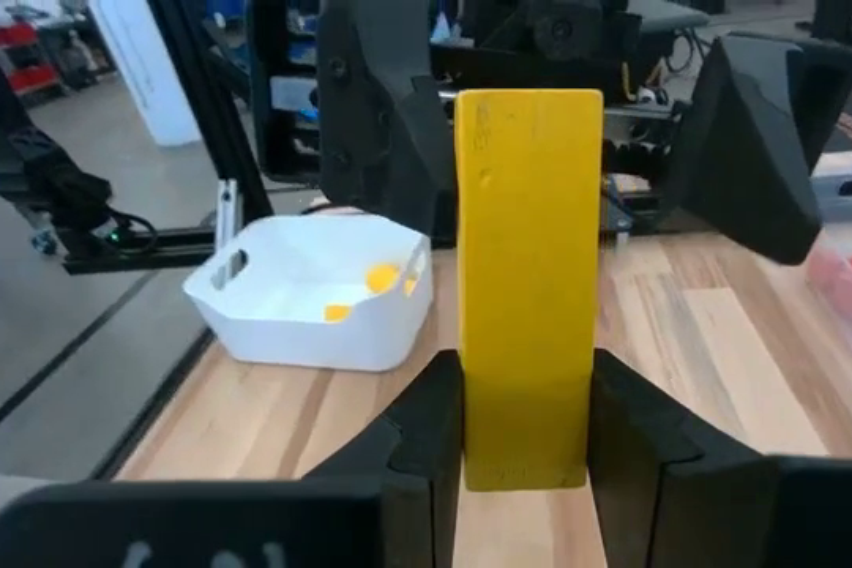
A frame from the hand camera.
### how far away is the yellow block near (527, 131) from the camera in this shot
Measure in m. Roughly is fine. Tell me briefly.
Around 0.09 m.

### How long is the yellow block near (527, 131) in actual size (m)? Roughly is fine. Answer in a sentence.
It comes to about 0.07 m.

